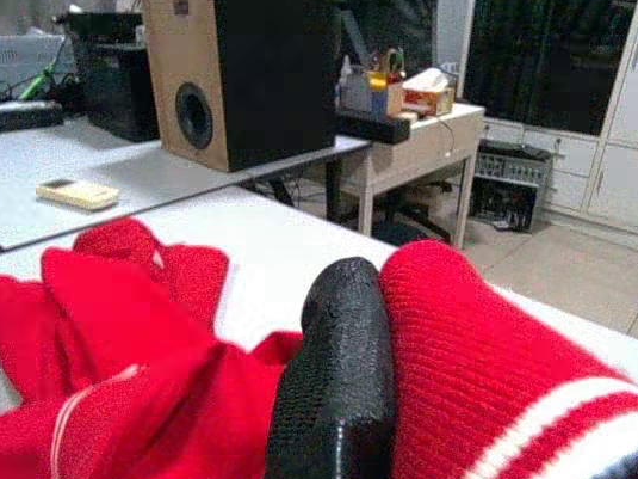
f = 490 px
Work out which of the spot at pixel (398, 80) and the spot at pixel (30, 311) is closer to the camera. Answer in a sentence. Of the spot at pixel (398, 80) and the spot at pixel (30, 311), the one in front from the camera's view is the spot at pixel (30, 311).
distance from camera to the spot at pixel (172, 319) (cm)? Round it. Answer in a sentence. In camera coordinates, the spot at pixel (172, 319) has a depth of 36 centimeters.
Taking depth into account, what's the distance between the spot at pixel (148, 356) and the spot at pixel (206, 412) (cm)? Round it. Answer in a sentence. Going straight from the spot at pixel (148, 356) to the spot at pixel (206, 412) covers 12 centimeters.
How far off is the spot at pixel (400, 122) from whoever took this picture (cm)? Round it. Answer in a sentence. The spot at pixel (400, 122) lies at roughly 93 centimeters from the camera.
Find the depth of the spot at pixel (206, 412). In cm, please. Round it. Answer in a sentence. Measured from the camera, the spot at pixel (206, 412) is 22 centimeters away.
